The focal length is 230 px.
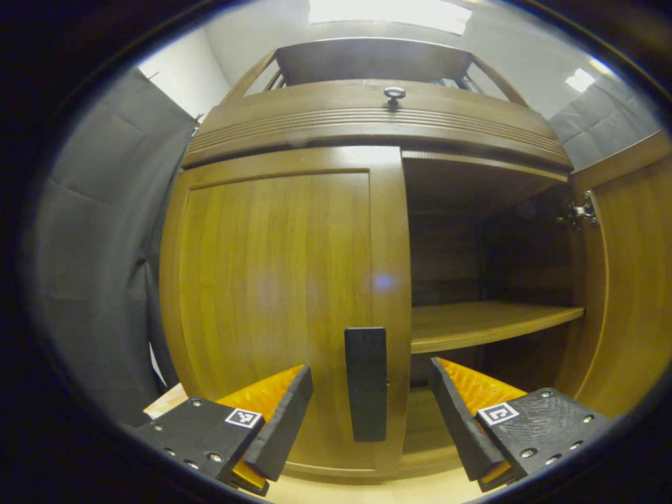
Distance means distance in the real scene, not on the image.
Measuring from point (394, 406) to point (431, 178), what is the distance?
1.058ft

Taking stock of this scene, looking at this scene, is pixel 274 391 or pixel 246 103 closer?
pixel 274 391

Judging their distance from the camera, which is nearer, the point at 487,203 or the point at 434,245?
the point at 487,203

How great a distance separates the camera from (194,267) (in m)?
0.210

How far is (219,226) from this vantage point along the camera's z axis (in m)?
0.213

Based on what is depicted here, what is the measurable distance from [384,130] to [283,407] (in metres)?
0.287

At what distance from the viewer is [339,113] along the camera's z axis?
0.225m

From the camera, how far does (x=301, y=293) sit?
0.196 metres

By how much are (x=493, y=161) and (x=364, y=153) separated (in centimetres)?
16.5

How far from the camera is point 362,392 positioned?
0.148m

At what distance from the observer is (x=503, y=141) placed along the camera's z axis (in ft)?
0.645

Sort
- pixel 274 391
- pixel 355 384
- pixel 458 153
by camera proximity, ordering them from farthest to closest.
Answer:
pixel 458 153 → pixel 355 384 → pixel 274 391

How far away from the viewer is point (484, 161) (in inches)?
8.20

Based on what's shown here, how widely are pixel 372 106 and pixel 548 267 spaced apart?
40.6 cm

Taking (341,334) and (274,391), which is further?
(341,334)

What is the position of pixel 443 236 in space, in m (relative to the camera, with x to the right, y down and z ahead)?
(0.276, -0.046, 0.530)

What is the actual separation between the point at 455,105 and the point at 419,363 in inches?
25.89

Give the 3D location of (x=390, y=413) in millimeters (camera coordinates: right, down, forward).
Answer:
(47, 183, 163)

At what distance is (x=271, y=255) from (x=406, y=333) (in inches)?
5.76

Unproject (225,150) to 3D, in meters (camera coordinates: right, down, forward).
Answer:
(-0.143, -0.143, 0.231)

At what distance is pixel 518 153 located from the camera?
194mm

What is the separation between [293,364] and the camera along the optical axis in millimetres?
186

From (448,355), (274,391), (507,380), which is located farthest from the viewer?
(448,355)
